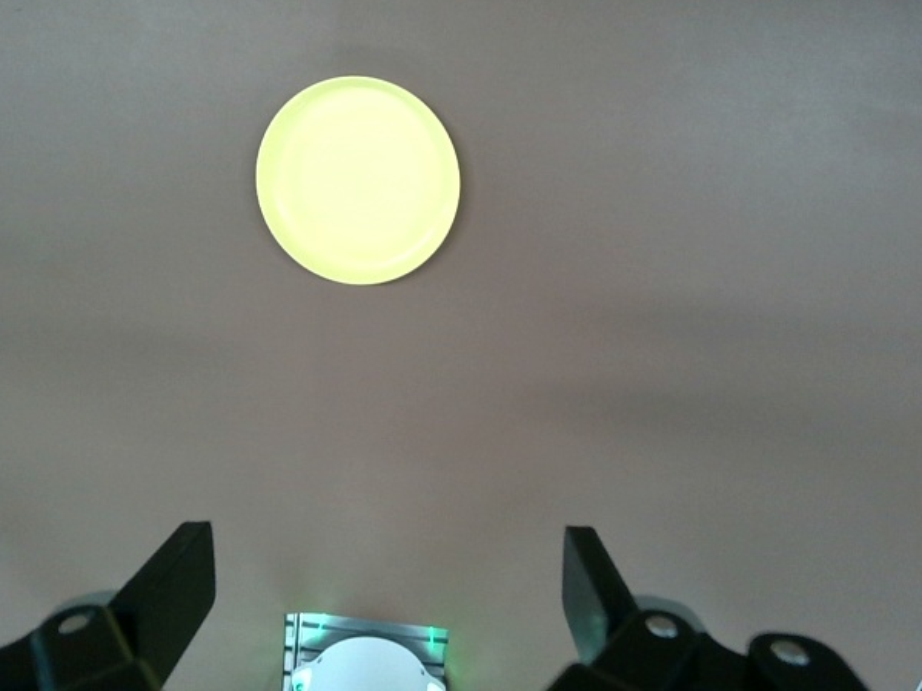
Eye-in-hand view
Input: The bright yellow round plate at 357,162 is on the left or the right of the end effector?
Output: My answer: left.
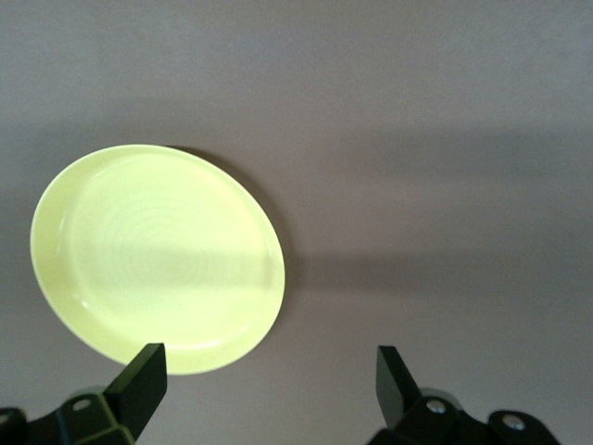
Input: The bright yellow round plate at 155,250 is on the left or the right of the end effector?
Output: My answer: left.
